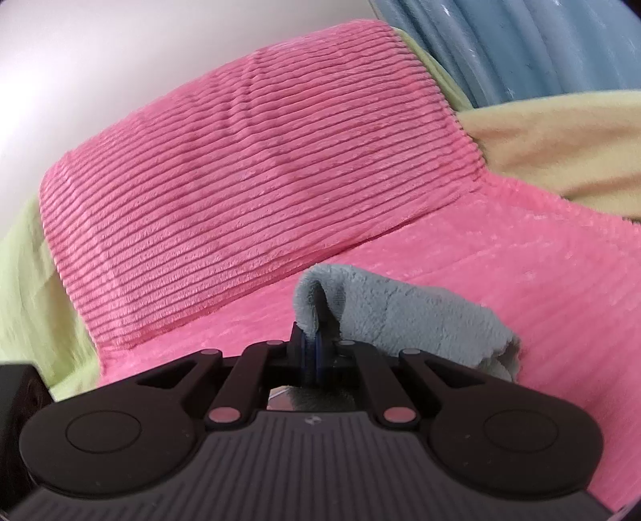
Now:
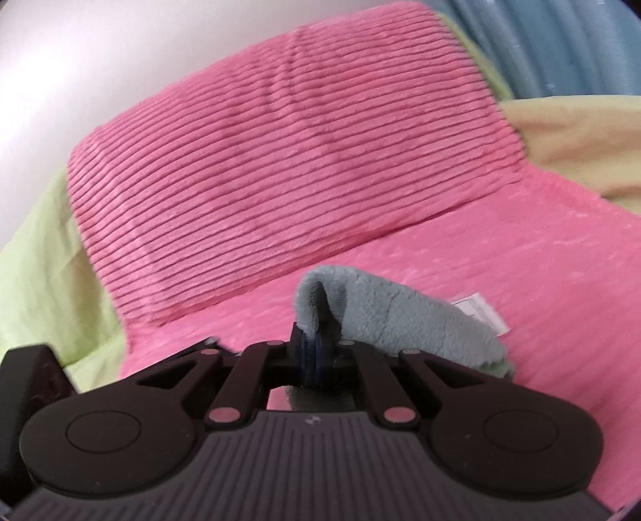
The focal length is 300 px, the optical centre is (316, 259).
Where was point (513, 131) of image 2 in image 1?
[471, 140]
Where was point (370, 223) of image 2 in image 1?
[327, 240]
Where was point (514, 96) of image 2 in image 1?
[471, 106]
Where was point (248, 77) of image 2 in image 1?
[207, 102]
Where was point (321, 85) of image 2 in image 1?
[277, 107]
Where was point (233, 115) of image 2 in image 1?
[192, 140]
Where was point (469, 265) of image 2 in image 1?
[421, 276]
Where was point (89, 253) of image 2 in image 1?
[61, 277]
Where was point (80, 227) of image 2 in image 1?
[52, 251]
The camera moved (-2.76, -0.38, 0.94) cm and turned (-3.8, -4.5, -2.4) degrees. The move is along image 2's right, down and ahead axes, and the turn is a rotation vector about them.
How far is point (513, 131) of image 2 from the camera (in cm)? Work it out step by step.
In image 1: (471, 140)
Lens distortion: too large to triangulate
Depth by eye ≈ 42.3 cm
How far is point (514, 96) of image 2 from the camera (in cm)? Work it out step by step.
In image 1: (471, 106)
Lens distortion: too large to triangulate
Depth by eye ≈ 46.7 cm
